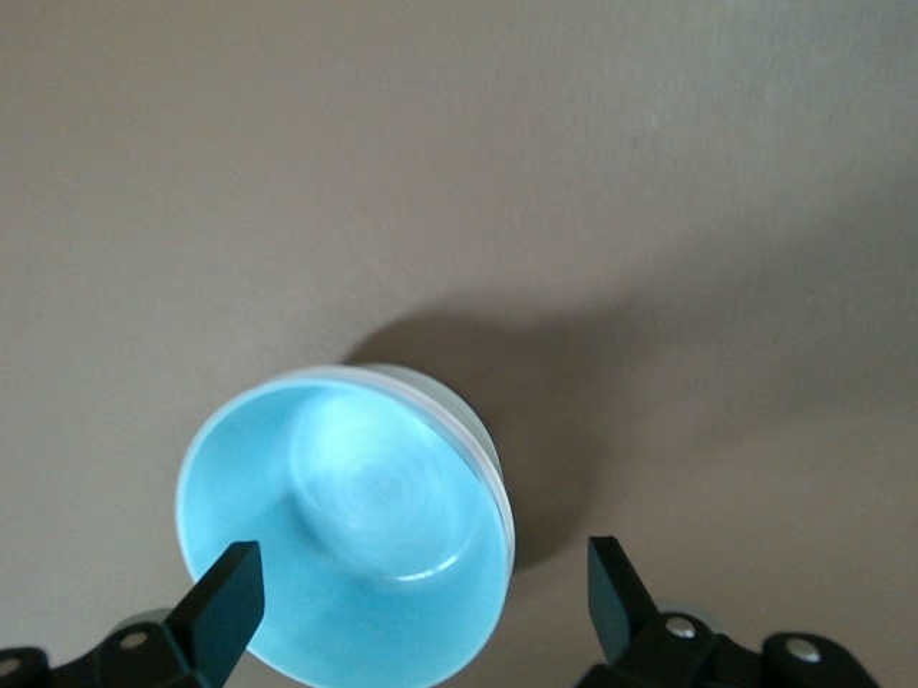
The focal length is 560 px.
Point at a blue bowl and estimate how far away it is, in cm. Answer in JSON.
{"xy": [346, 561], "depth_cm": 22.9}
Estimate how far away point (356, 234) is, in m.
0.21
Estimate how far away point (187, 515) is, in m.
0.19
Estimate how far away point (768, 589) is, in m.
0.21
